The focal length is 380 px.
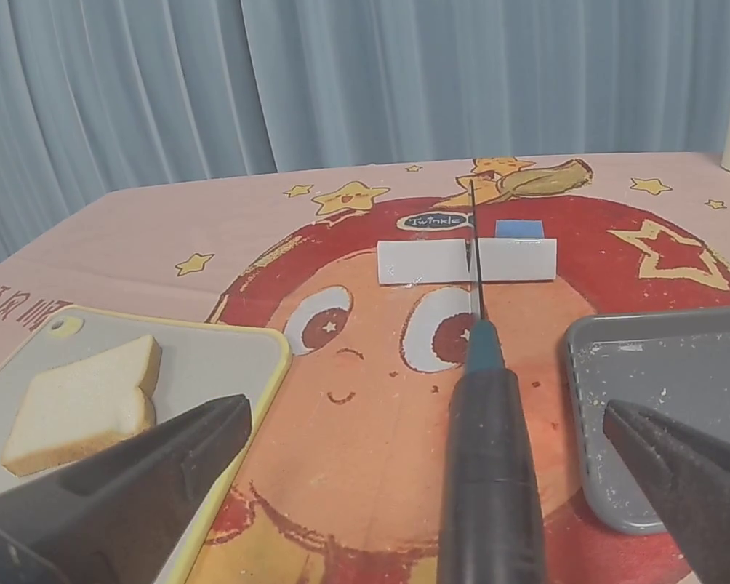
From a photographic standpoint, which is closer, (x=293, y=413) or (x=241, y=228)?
(x=293, y=413)

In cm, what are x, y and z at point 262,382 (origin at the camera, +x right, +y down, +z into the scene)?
(-5.4, 4.8, 20.1)

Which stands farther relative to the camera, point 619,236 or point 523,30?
point 523,30

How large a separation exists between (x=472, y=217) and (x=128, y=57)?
1.30 m

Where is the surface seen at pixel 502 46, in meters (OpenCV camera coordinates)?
(0.295, -0.546, 0.689)

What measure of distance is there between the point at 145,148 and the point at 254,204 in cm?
108.1

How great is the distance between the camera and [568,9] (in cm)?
59.3

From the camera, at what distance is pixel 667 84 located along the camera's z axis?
0.61 meters

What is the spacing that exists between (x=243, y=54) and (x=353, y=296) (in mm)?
925

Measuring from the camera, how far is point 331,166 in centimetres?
101.6

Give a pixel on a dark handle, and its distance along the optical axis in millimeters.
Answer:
(488, 477), 84 millimeters

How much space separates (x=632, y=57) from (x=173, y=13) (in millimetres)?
1230

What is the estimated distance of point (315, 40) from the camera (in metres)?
0.81

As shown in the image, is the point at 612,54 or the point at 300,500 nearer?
the point at 300,500

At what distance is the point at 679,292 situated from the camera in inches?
7.05

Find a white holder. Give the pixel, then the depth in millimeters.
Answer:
(419,262), 241 millimeters

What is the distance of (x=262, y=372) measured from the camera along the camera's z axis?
20.9cm

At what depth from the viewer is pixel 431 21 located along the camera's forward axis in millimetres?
707

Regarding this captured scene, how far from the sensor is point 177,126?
1.09 meters
